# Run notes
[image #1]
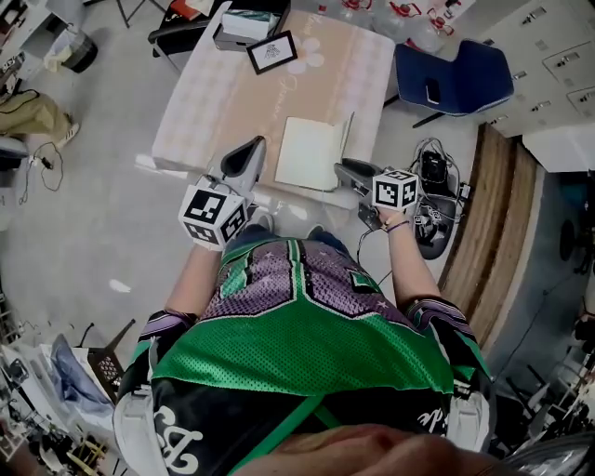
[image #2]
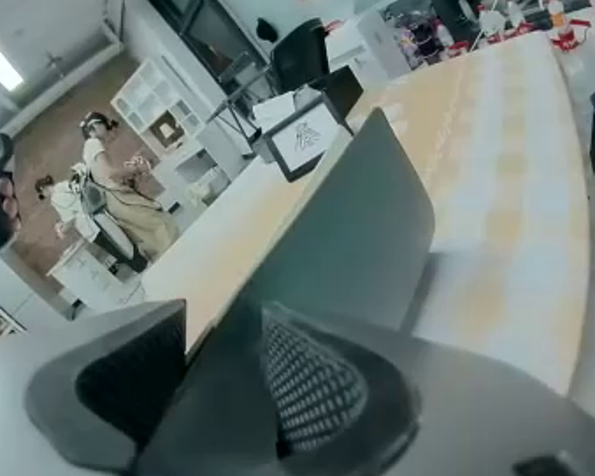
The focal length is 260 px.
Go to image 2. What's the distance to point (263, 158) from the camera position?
0.67 metres.

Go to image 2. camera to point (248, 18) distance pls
1.91 metres.

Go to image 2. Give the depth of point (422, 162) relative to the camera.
0.34 metres.

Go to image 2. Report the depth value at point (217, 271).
0.45 metres.

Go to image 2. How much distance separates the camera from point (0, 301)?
2.06 metres.

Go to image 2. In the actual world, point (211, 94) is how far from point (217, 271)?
3.32 metres.

